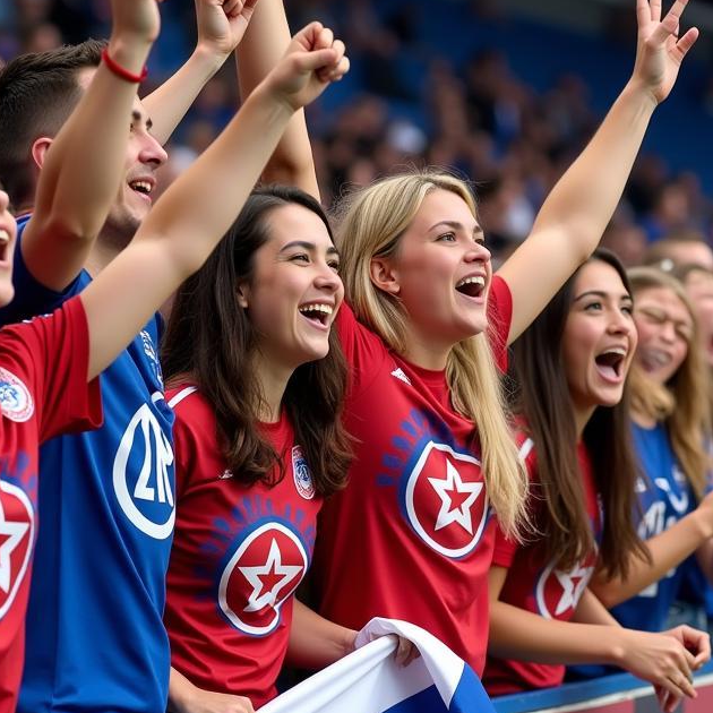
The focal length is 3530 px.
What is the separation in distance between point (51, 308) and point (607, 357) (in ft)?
9.17

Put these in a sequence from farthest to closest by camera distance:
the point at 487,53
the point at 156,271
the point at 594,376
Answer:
the point at 487,53, the point at 594,376, the point at 156,271

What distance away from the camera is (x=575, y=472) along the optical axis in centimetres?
785

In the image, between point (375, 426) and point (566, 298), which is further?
point (566, 298)

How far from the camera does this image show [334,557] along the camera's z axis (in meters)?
6.89

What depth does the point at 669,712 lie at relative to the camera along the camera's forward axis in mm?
7983

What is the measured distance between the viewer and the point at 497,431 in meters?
7.14

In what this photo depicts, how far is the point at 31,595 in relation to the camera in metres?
5.55

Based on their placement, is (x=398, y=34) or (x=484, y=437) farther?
(x=398, y=34)

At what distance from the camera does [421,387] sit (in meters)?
7.05

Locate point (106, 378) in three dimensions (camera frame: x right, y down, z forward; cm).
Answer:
(-41, 4, 575)

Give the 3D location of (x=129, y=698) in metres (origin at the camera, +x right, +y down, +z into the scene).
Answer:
(-0.36, 0.54, 5.57)

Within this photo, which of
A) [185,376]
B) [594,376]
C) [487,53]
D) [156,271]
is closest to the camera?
[156,271]

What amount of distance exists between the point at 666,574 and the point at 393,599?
1.87 metres

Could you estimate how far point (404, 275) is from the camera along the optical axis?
719 centimetres

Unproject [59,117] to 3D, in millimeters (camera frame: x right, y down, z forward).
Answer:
(-524, -422, 6221)

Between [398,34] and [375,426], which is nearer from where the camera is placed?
[375,426]

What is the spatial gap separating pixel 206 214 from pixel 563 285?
8.65 feet

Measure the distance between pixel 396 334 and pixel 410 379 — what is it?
15cm

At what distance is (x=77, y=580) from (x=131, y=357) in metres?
0.46

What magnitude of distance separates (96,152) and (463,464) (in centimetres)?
198

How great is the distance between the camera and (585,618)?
8.28 m

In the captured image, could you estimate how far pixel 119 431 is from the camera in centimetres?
572
